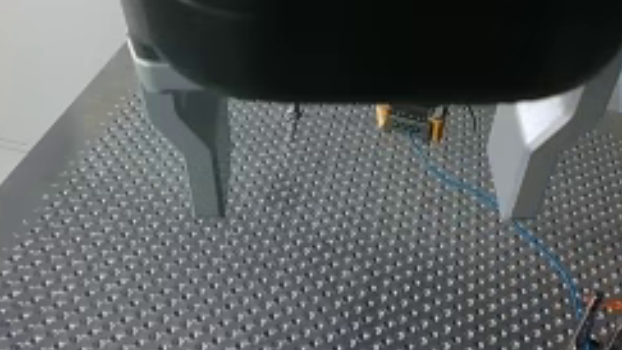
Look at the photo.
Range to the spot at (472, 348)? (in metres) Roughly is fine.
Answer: It's about 0.68 metres away.
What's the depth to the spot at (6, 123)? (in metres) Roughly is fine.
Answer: Close to 1.91 metres.
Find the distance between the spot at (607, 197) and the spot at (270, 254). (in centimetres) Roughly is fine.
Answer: Around 40 centimetres.
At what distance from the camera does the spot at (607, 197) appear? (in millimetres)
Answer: Its depth is about 884 millimetres.
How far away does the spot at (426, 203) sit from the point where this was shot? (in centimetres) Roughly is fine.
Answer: Roughly 84 centimetres from the viewpoint.
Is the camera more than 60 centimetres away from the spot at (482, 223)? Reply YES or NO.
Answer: YES.
